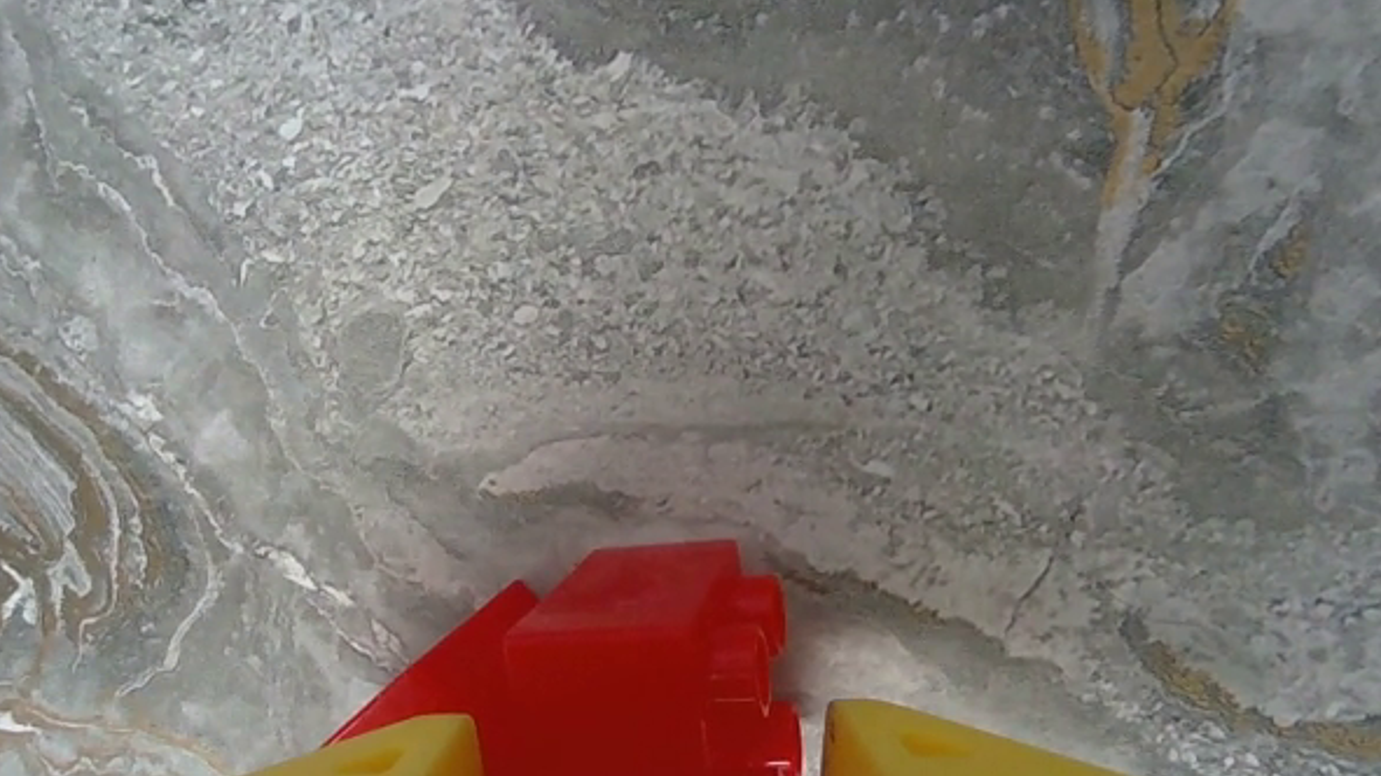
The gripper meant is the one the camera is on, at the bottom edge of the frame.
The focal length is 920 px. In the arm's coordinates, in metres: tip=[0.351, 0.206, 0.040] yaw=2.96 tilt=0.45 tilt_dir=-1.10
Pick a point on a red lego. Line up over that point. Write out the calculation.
Red lego: pixel (639, 718)
Going straight down, the gripper lands at: (651, 748)
Offset right in the image ≈ 0.001 m
Offset up in the image ≈ 0.005 m
Image right, in the arm's axes = (cos(yaw), sin(yaw)) = (cos(2.96), sin(2.96)) = (-0.984, 0.181)
Image up, in the arm's axes = (-sin(yaw), cos(yaw)) = (-0.181, -0.984)
Move = offset right · image right + offset up · image up = 0.001 · (-0.984, 0.181) + 0.005 · (-0.181, -0.984) = (-0.002, -0.005) m
Goal = tip + move = (0.351, 0.206) + (-0.002, -0.005) = (0.349, 0.201) m
Length of the move = √((-0.002)² + (-0.005)²) = 0.005 m
Lined up to begin with (within 0.02 m)? 0.005 < 0.02, so yes
